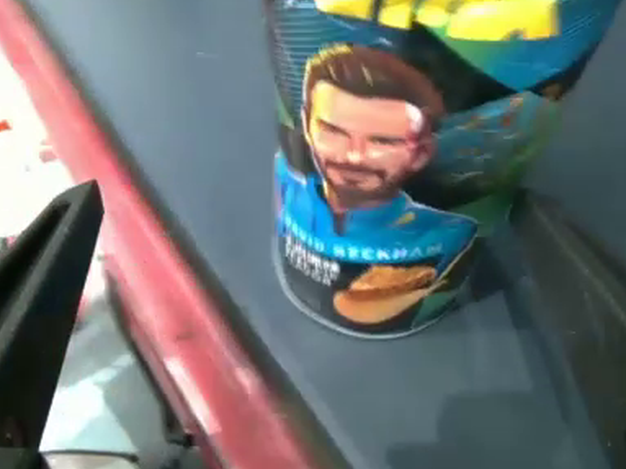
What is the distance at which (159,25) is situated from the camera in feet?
0.853

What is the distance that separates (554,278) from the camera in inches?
4.22

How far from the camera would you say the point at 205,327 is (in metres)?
0.180

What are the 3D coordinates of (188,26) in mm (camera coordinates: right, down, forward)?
(-62, -103, 259)

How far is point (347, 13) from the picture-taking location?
8.8 cm

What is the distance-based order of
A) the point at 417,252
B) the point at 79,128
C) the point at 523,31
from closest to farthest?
the point at 523,31 < the point at 417,252 < the point at 79,128

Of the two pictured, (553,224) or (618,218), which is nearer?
(553,224)

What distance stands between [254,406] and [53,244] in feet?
0.306

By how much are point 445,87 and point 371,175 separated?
26mm

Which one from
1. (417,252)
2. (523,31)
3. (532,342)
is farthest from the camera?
(532,342)

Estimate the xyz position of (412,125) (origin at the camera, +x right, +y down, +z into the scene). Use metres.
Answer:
(0.018, -0.021, 0.102)

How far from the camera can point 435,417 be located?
0.162 meters

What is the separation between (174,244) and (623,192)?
0.167 m

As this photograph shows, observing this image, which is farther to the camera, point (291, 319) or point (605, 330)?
point (291, 319)

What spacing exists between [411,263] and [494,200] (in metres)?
0.026

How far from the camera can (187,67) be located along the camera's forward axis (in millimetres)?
243

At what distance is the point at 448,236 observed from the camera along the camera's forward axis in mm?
131

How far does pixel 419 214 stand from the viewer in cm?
12.3

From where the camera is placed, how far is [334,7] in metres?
0.088

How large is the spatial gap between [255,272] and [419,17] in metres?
0.118

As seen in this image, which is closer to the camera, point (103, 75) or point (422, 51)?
point (422, 51)

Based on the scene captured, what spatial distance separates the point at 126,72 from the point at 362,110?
0.177 m

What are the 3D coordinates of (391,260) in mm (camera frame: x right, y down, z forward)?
(19, 6, 136)
